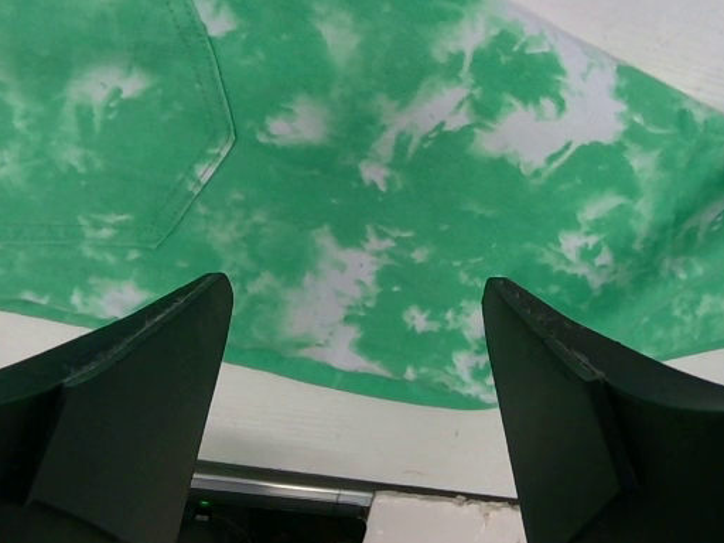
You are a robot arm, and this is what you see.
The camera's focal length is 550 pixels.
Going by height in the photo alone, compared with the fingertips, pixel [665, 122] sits higher.
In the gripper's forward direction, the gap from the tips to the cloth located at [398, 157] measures 124 millimeters.
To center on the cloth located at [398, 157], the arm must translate right.
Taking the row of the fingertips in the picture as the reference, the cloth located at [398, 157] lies above it.
